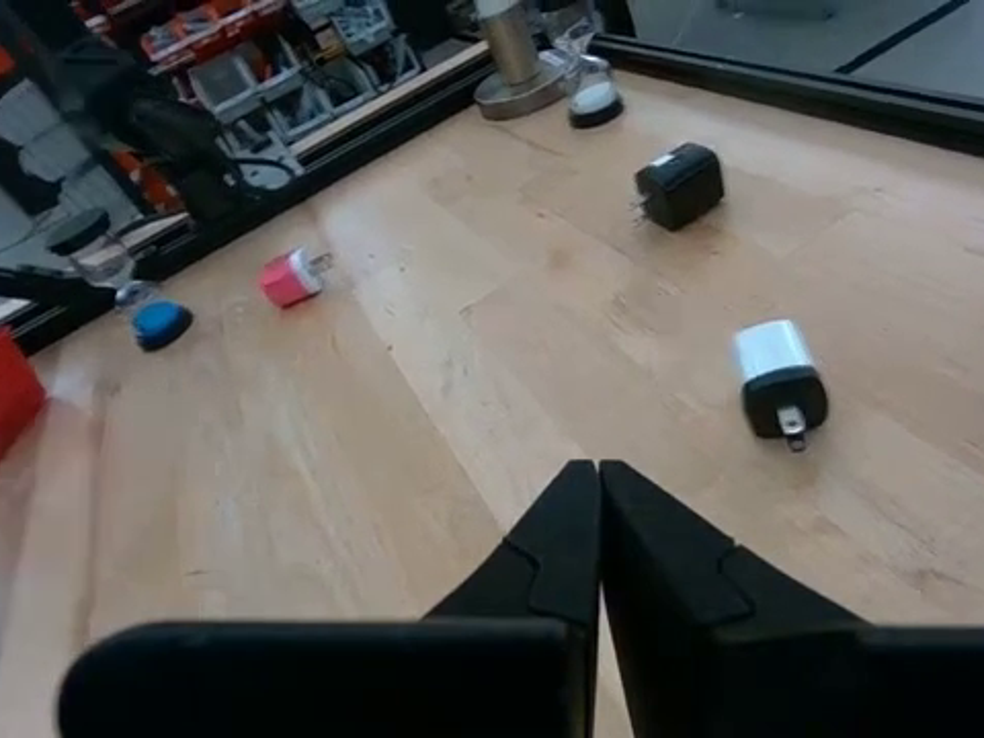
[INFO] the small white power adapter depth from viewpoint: 0.238m
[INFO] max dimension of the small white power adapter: 0.050m
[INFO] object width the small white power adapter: 0.027m
